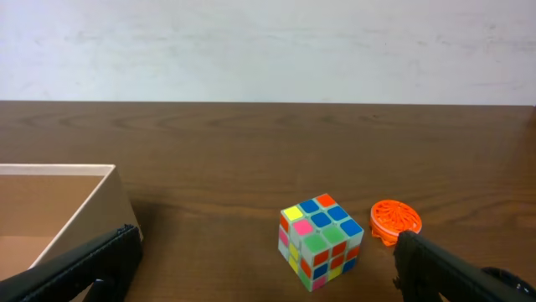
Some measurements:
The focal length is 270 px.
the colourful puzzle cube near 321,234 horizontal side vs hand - right
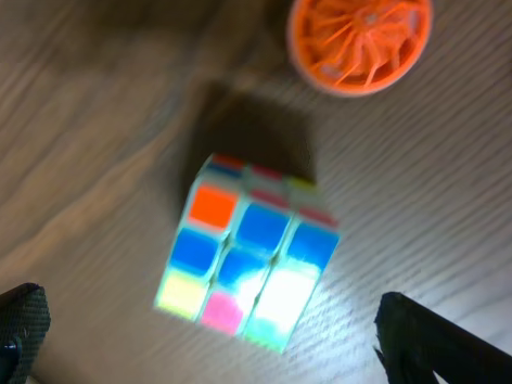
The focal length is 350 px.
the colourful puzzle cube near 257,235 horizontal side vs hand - right
